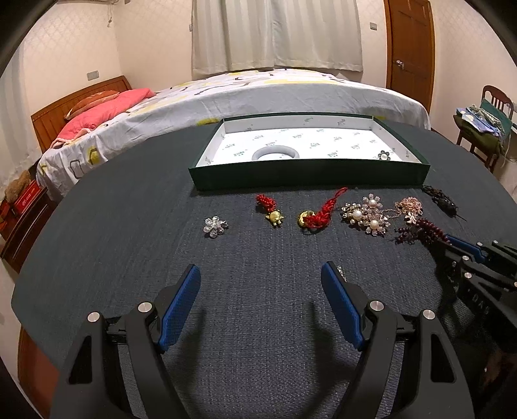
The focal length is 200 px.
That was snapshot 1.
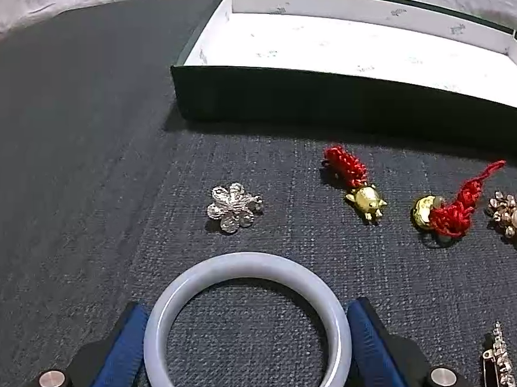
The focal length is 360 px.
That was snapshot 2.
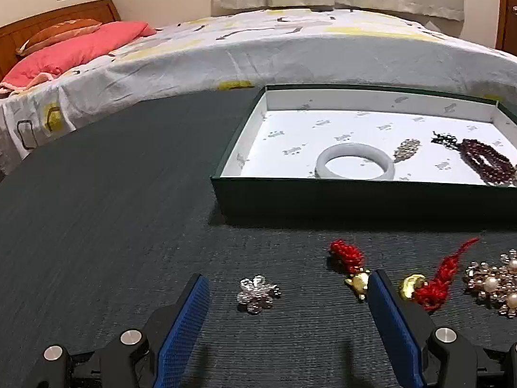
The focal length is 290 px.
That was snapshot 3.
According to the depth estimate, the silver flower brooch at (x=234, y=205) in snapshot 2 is 0.15 meters from the camera.
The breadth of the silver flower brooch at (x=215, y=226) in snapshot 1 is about 0.02 meters.
